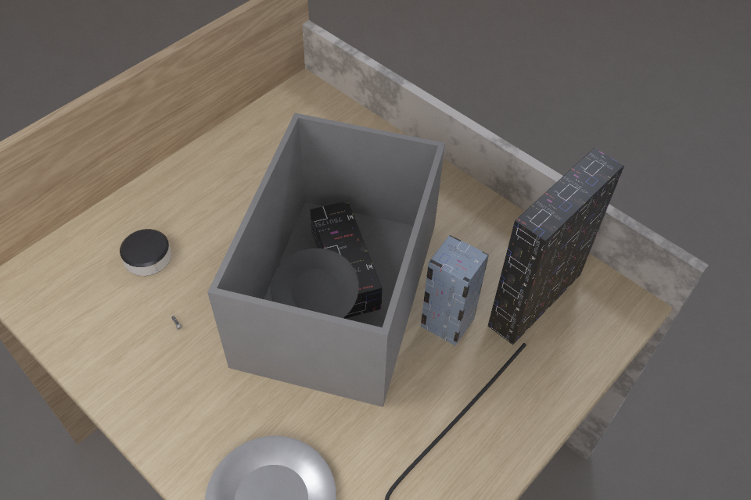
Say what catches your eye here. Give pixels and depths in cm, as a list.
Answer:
- can [145,252]: 133.7 cm
- plate [316,282]: 125.7 cm

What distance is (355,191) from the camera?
1393 mm

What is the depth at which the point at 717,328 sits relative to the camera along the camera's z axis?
2.097 m

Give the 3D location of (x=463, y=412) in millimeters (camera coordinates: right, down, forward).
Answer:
(138, 254, 1196)

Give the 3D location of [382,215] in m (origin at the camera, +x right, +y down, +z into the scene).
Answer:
(0.012, -0.065, 1.426)

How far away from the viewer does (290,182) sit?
1.324 metres

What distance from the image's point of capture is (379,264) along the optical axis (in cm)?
137.0

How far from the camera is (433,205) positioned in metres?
1.305

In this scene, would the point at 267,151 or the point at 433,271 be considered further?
the point at 267,151

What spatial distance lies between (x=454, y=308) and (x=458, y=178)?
388 millimetres

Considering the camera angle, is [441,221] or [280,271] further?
[441,221]

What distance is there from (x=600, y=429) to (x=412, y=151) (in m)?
0.857

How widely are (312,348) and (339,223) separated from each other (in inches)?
11.71

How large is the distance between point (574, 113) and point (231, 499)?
193.2 centimetres

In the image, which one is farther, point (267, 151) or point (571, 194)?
point (267, 151)

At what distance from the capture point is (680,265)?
1258 mm

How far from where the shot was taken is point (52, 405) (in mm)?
1696

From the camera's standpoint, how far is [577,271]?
4.363 ft
